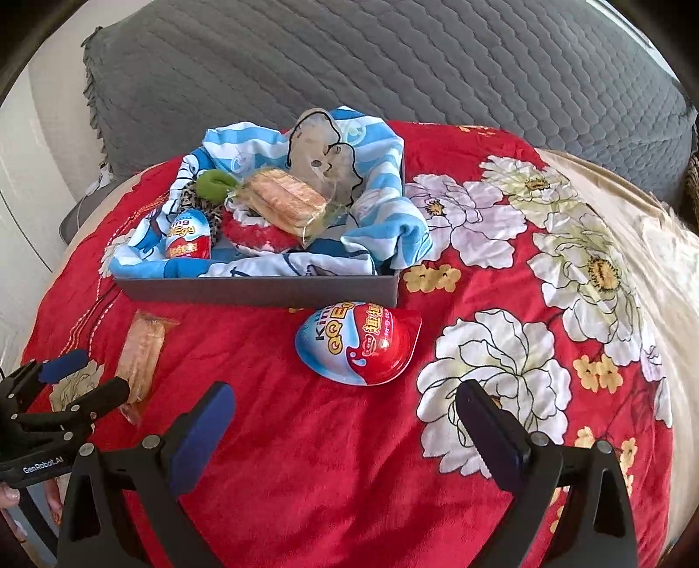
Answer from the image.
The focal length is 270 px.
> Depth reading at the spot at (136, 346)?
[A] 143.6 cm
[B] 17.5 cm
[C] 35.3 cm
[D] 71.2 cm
[B]
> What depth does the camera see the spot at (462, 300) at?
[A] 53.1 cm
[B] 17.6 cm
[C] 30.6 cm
[B]
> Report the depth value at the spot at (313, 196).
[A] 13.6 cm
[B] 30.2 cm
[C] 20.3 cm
[C]
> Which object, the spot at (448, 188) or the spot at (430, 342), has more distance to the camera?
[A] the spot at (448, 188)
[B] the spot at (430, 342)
[A]
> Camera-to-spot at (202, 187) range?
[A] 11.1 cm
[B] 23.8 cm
[B]
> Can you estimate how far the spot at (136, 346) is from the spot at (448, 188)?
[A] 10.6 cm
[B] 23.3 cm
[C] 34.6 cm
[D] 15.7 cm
[C]
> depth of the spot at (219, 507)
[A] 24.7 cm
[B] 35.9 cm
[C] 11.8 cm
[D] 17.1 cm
[C]
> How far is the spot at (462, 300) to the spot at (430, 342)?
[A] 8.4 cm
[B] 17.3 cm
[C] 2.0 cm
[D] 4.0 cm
[D]
